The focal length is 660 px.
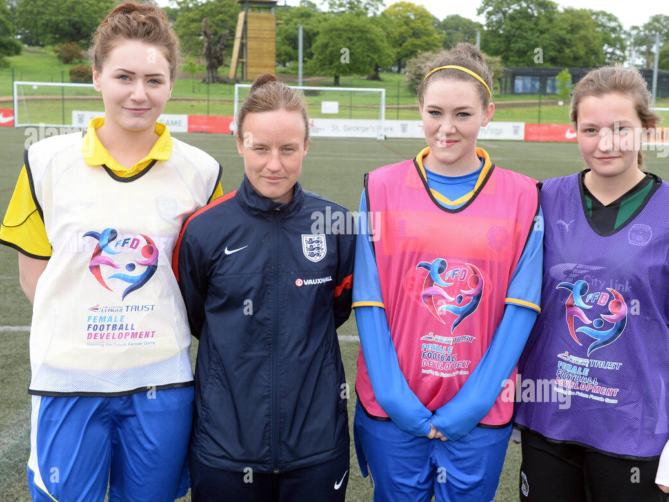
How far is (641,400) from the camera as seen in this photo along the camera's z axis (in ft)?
6.95

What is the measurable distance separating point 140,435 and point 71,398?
25cm

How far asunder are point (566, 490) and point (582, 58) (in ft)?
217

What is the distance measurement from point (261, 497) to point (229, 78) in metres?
55.7

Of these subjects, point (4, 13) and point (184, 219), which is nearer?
point (184, 219)

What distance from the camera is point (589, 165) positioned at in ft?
7.26

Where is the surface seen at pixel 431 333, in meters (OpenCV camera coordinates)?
(0.33, 0.28, 2.24)

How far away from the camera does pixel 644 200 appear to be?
2158 millimetres

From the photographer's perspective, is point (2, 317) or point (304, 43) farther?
point (304, 43)

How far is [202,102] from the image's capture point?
137ft

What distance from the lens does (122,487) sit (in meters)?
2.26

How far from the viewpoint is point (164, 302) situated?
2224 mm

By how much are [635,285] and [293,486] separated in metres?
1.28

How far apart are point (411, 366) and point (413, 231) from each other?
46 centimetres

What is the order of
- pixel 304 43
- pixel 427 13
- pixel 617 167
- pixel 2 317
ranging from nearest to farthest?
pixel 617 167
pixel 2 317
pixel 304 43
pixel 427 13

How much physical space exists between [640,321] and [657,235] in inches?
11.1

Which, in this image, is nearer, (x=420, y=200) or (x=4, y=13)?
(x=420, y=200)

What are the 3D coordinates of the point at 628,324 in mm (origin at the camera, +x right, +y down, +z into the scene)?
(951, 237, 2123)

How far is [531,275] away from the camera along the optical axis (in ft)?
7.17

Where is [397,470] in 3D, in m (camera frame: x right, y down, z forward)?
(0.22, 0.75, 2.25)

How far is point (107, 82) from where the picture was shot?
7.19 feet

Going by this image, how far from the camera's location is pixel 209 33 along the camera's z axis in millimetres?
52836

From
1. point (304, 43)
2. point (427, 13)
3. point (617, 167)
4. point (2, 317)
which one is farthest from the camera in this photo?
point (427, 13)
